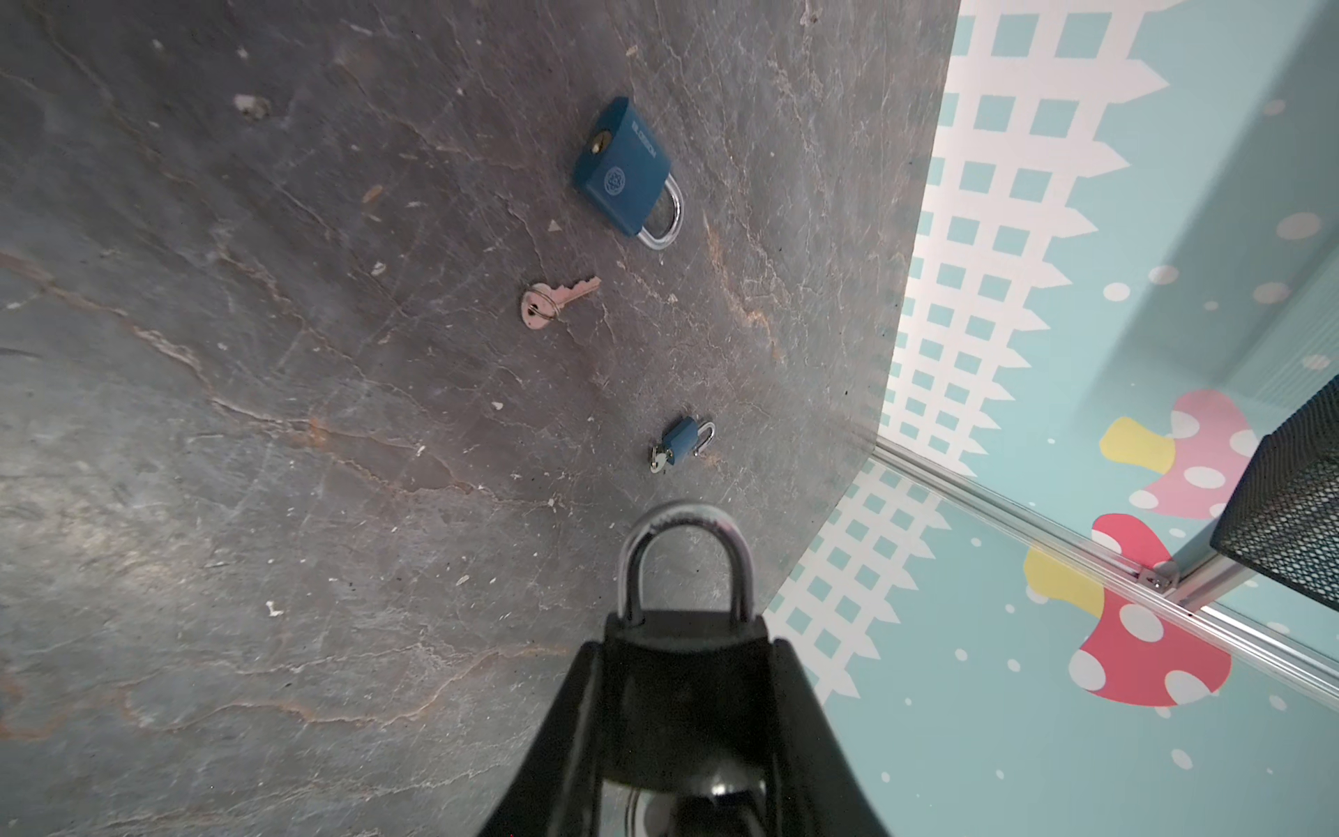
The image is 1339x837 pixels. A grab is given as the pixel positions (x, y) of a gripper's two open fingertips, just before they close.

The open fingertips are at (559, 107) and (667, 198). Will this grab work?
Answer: Yes

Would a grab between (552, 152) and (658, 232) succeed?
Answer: No

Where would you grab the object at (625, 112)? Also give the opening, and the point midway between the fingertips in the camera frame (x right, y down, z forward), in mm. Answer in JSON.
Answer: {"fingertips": [[582, 235], [649, 108]], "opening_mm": 59, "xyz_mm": [-27, -94, 202]}

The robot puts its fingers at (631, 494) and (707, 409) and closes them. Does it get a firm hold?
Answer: Yes

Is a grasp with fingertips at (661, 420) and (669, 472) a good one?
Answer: Yes

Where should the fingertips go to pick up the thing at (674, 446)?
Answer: [[669, 412], [671, 470]]

